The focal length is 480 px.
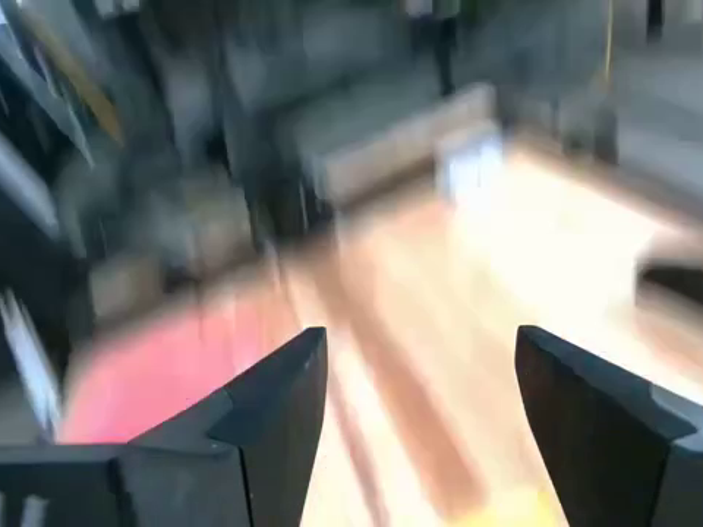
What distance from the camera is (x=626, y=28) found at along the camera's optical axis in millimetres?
3275

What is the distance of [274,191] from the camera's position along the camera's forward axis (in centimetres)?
64.3

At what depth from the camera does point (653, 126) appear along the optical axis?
2.209 m

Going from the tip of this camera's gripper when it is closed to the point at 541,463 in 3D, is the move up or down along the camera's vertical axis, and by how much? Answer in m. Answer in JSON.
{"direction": "down", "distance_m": 0.131}

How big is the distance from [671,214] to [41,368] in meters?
0.776

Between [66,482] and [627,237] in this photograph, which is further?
[627,237]

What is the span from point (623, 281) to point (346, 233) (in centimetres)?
38.4

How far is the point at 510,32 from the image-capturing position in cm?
333.3

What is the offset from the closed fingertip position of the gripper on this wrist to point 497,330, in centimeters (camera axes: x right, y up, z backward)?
(12.6, -4.7, -35.1)

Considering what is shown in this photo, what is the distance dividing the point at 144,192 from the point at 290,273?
0.485m

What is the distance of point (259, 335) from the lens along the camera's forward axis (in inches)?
23.47

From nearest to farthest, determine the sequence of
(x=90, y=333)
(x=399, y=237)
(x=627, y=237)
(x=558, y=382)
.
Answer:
(x=558, y=382) → (x=627, y=237) → (x=399, y=237) → (x=90, y=333)

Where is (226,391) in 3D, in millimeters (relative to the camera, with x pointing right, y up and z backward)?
(-19, -20, -74)

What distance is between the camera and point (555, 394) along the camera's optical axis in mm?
85

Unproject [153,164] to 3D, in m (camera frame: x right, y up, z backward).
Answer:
(-0.429, 0.215, -1.057)

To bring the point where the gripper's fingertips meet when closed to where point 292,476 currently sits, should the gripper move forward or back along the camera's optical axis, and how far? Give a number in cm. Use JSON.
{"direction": "back", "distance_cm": 3.0}

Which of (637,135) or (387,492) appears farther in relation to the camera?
(637,135)

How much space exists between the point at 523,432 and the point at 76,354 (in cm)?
60.7

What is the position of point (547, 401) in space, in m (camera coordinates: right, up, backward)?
(0.037, -0.026, -0.088)

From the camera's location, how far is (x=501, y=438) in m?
0.372

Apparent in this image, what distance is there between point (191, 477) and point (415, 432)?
0.388 metres

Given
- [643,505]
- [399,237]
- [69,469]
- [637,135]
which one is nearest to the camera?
[69,469]

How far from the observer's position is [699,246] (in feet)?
1.450

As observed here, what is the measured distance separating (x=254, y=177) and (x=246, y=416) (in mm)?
599

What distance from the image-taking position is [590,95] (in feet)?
8.859

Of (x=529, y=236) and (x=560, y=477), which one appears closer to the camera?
(x=560, y=477)

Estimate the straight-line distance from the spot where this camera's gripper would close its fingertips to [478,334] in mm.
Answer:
377
